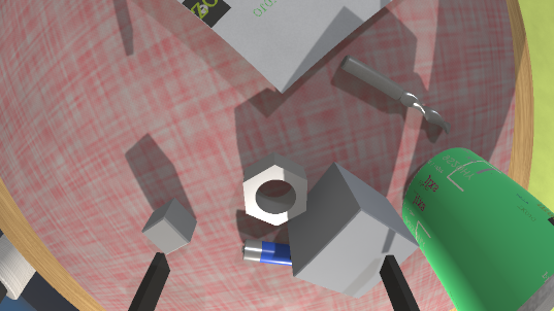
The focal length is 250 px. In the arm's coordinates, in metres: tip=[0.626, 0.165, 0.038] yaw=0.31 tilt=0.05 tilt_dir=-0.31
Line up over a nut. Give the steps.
Nut: pixel (278, 204)
Spot straight below the gripper: (272, 224)
Gap right in the image ≈ 0.002 m
Gap up in the image ≈ 0.007 m
Image right, in the arm's axes = (cos(yaw), sin(yaw)) = (cos(0.31), sin(0.31)) = (0.952, 0.305)
Image up, in the arm's axes = (-sin(yaw), cos(yaw)) = (-0.305, 0.952)
Move = gap right × image right + gap up × image up = 0.002 × (0.952, 0.305) + 0.007 × (-0.305, 0.952) = (0.000, 0.007) m
New position = tip + move = (0.626, 0.165) + (0.000, 0.007) = (0.626, 0.172) m
Length of the move = √(0.000² + 0.007²) = 0.007 m
Lined up before moving (within 0.02 m)? 0.007 < 0.02, so yes
